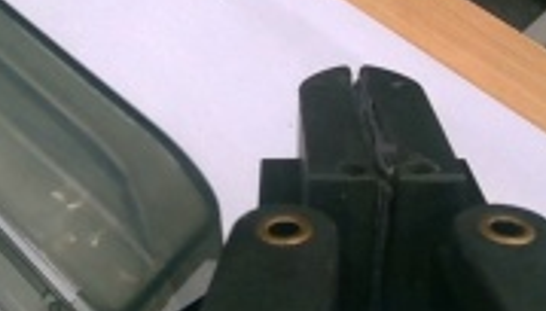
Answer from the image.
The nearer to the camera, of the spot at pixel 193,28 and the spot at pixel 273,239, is the spot at pixel 273,239.
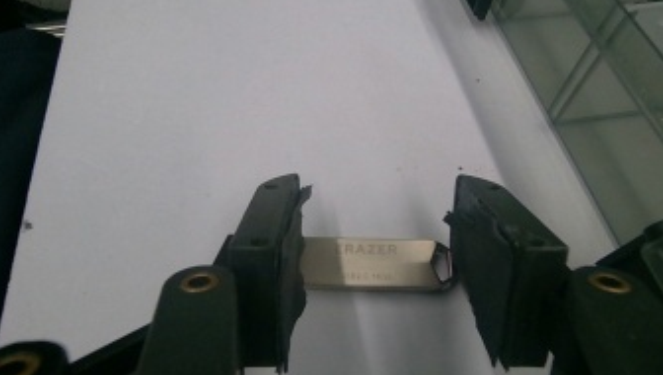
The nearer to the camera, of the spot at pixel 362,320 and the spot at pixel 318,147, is the spot at pixel 362,320.
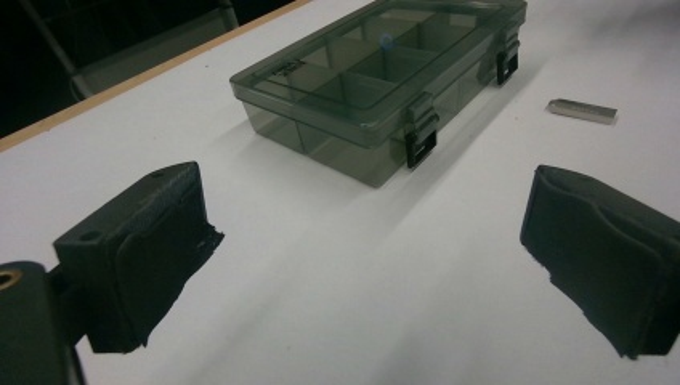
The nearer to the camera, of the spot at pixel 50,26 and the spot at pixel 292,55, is the spot at pixel 292,55.
